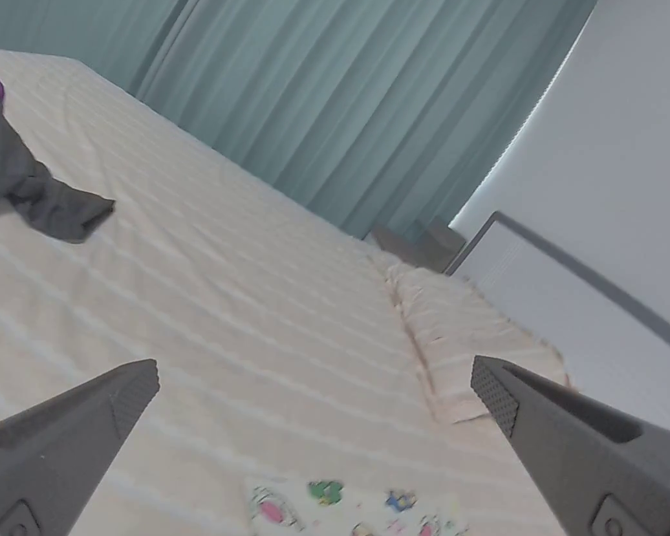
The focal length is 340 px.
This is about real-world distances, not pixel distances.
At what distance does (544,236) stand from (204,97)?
159.5cm

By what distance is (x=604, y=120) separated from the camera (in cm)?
104.2

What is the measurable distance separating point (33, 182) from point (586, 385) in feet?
4.063

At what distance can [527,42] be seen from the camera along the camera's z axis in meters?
1.359

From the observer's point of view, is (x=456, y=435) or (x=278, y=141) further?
(x=278, y=141)

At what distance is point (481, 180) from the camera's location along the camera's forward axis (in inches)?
66.58

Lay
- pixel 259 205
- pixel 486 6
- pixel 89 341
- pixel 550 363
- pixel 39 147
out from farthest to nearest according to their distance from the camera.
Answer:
pixel 486 6
pixel 259 205
pixel 550 363
pixel 39 147
pixel 89 341

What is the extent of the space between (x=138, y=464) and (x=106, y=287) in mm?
247

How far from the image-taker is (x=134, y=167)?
71.0 centimetres

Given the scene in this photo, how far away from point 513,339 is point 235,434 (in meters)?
0.807

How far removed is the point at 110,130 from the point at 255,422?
848mm

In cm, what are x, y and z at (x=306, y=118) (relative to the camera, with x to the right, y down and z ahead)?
(-13.3, -69.9, 146.9)

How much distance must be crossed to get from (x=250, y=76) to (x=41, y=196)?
1245 millimetres

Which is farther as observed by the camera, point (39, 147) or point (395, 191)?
point (395, 191)

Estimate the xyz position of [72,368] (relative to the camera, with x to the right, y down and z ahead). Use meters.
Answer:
(-0.278, 0.121, 0.301)

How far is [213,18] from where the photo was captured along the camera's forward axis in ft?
4.013

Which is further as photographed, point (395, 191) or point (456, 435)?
point (395, 191)

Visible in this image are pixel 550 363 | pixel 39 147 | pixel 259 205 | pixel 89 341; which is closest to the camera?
pixel 89 341

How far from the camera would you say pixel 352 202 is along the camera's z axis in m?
1.678

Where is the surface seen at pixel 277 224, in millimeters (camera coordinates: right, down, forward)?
(-177, -134, 1020)

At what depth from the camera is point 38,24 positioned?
1.066 m

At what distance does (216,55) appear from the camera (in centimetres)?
130.3

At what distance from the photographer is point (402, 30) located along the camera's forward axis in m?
1.307
